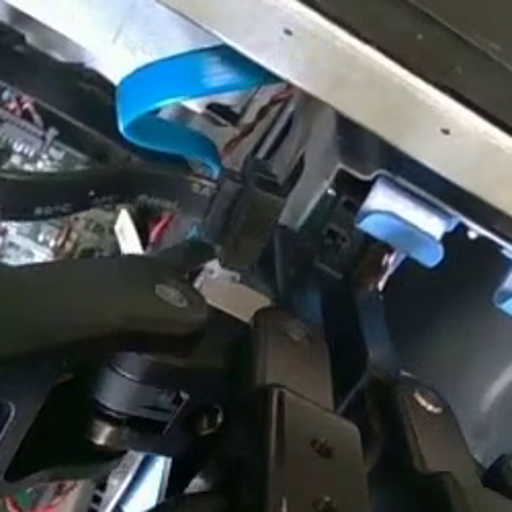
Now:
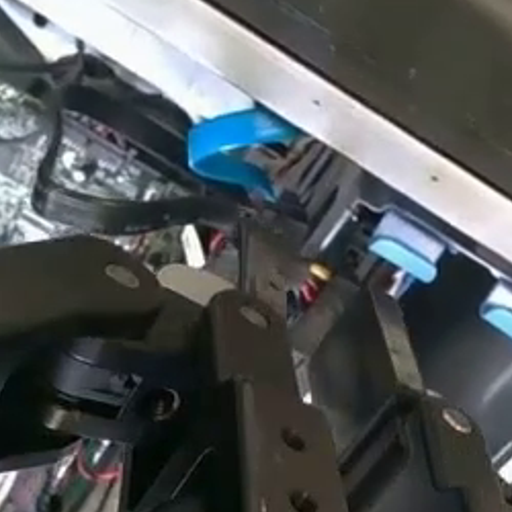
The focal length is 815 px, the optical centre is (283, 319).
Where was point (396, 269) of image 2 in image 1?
[388, 251]
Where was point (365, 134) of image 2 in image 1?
[354, 73]
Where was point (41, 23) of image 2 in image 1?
out of view
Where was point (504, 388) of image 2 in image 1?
out of view
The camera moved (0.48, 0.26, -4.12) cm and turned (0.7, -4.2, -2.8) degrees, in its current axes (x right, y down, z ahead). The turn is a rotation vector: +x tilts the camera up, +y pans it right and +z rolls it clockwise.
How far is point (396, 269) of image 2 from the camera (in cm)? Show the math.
Match in image 1: (388, 251)
Lens distortion: small
With the camera's turn undone = (388, 251) rotated by (-0.7, 4.2, 2.8) degrees = (452, 267)
Disparity in x = 452 - 396 = 56 px
Pixels from centre = 452 - 283 = 169 px
Depth = (focal length × move right - pixels from centre × move ahead) / disparity = (815 × 0.48 - 169 × (-4.12)) / 56 = (391.2 - (-696.28)) / 56 = 1087.48 / 56 = 19.4 cm
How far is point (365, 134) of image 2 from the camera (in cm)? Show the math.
Match in image 1: (354, 73)
Lens distortion: small
With the camera's turn undone = (354, 73) rotated by (-0.7, 4.2, 2.8) degrees = (426, 87)
Disparity in x = 426 - 365 = 61 px
Pixels from centre = 426 - 283 = 143 px
Depth = (focal length × move right - pixels from centre × move ahead) / disparity = (815 × 0.48 - 143 × (-4.12)) / 61 = (391.2 - (-589.16)) / 61 = 980.36 / 61 = 16.1 cm
